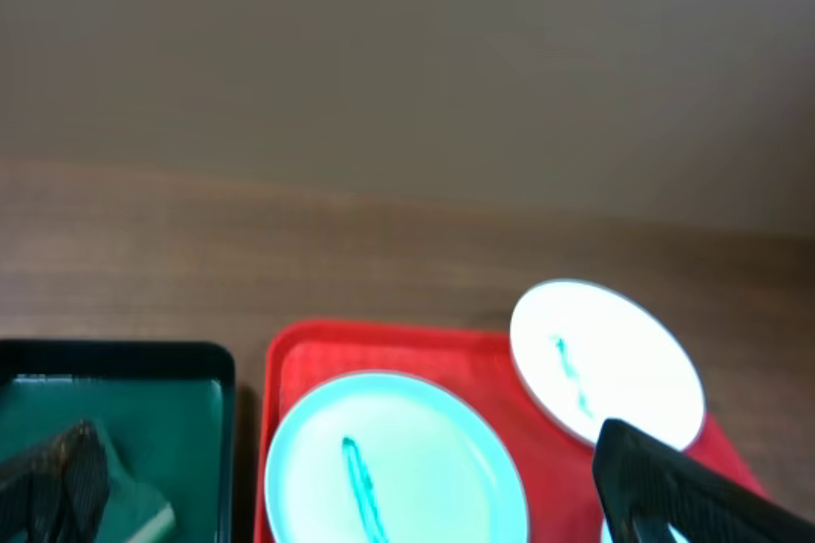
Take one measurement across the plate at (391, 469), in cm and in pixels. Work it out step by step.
True span ≈ 18.1 cm
Edge pixels: (267, 457), (509, 457)
Span in the image = 509 - 267 = 242 px
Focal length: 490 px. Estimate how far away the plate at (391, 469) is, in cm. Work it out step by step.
Distance = focal length · true span / span in the image = 490 · 18.1 / 242 = 36.6 cm
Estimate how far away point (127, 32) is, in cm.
49.6
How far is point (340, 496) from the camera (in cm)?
34.4
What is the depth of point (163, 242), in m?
0.513
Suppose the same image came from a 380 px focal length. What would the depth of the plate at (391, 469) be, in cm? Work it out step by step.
Distance = focal length · true span / span in the image = 380 · 18.1 / 242 = 28.4 cm
